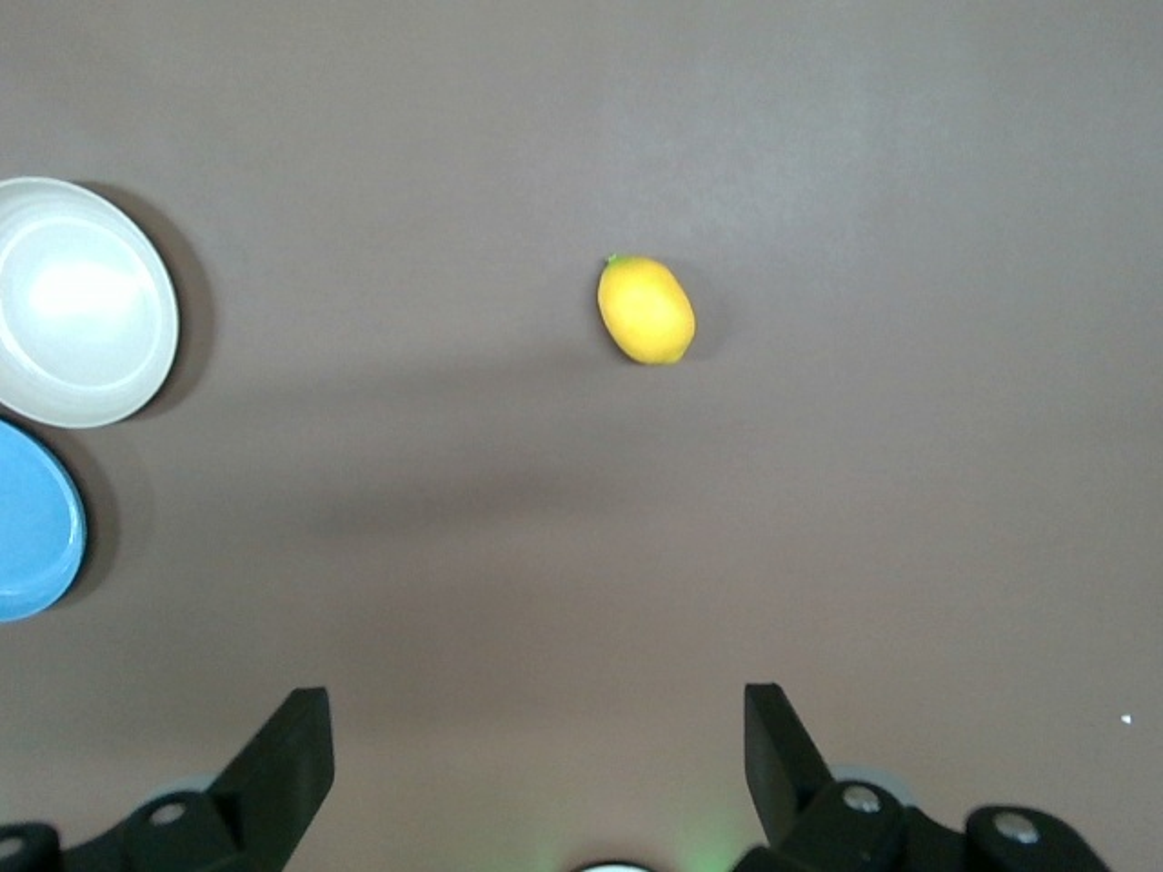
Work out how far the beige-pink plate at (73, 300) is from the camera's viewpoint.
I'd say 57.3 centimetres.
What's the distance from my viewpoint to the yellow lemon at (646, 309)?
Roughly 51.6 centimetres from the viewpoint.
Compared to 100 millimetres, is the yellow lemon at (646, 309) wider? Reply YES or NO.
NO
